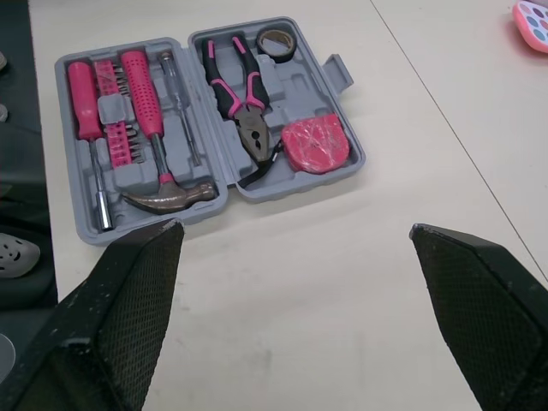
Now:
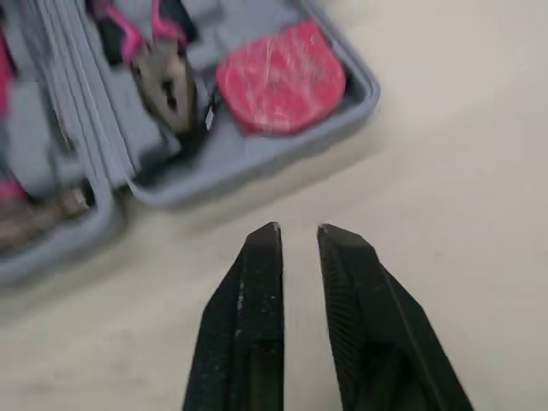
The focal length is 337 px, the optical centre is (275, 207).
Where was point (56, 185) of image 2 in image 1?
[192, 179]
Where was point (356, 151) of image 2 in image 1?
[348, 186]
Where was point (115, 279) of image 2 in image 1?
[217, 232]
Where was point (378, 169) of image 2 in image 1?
[358, 197]
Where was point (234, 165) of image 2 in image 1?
[290, 184]
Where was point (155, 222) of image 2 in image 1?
[240, 206]
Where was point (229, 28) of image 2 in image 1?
[289, 106]
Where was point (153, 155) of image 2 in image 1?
[246, 171]
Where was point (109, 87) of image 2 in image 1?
[221, 129]
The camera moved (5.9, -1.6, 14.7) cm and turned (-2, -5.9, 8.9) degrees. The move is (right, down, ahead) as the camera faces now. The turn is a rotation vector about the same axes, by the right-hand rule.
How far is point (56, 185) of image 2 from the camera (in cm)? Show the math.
In image 1: (192, 179)
Lens distortion: small
Corrected for the turn = (192, 179) rotated by (2, 5.9, -8.9) degrees = (224, 178)
Disparity in x = 224 - 56 = 168 px
Pixels from centre = 224 - 275 = -51 px
Depth = (focal length * move right - pixels from centre * move ahead) / disparity = (337 * 5.9 - (-51) * 14.7) / 168 = (1988.3 - (-749.7)) / 168 = 2738 / 168 = 16.3 cm
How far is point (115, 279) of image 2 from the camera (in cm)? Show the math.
In image 1: (217, 232)
Lens distortion: small
Corrected for the turn = (217, 232) rotated by (2, 5.9, -8.9) degrees = (256, 226)
Disparity in x = 256 - 115 = 141 px
Pixels from centre = 256 - 275 = -19 px
Depth = (focal length * move right - pixels from centre * move ahead) / disparity = (337 * 5.9 - (-19) * 14.7) / 141 = (1988.3 - (-279.3)) / 141 = 2267.6 / 141 = 16.1 cm
